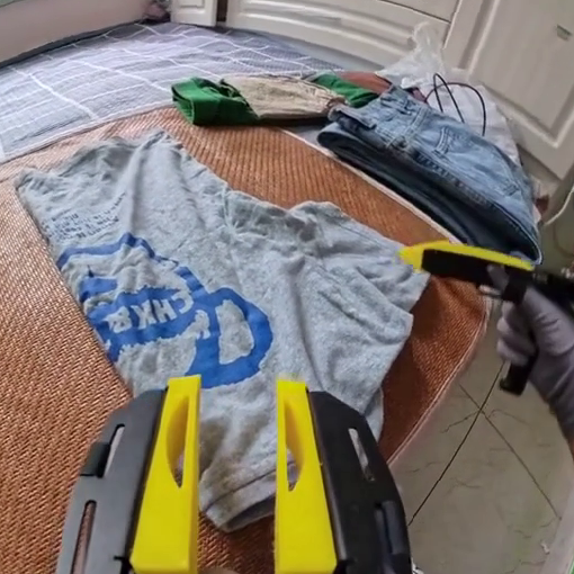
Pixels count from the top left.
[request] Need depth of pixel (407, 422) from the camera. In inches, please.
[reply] I'd say 16.7 in.
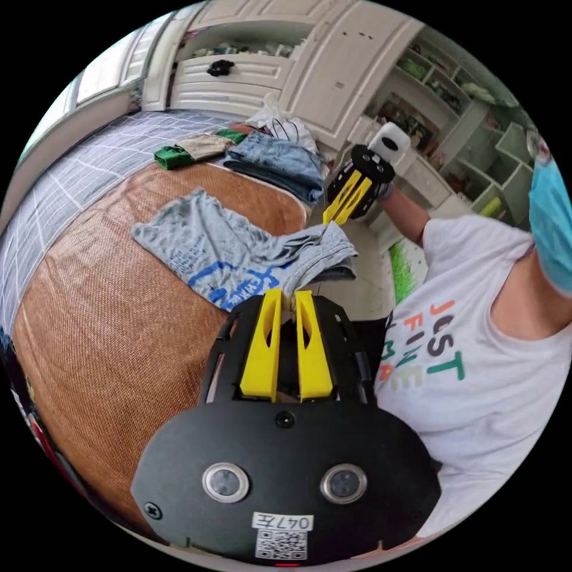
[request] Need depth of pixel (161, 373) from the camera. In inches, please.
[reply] I'd say 13.7 in.
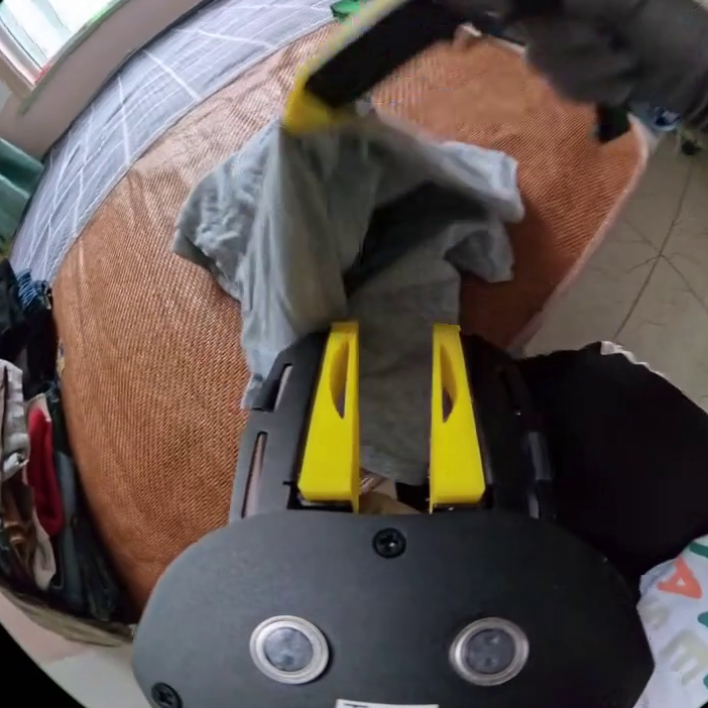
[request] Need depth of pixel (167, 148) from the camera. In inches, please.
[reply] I'd say 24.7 in.
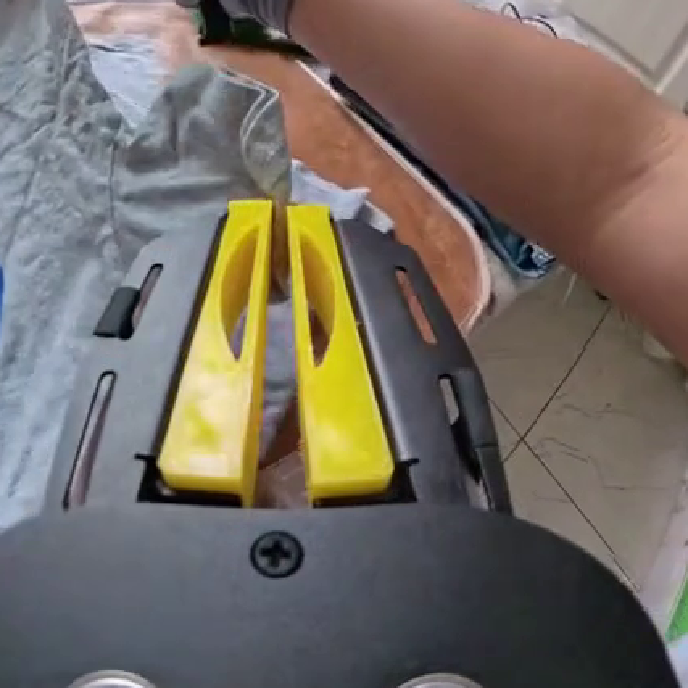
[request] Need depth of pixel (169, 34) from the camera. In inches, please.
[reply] I'd say 32.5 in.
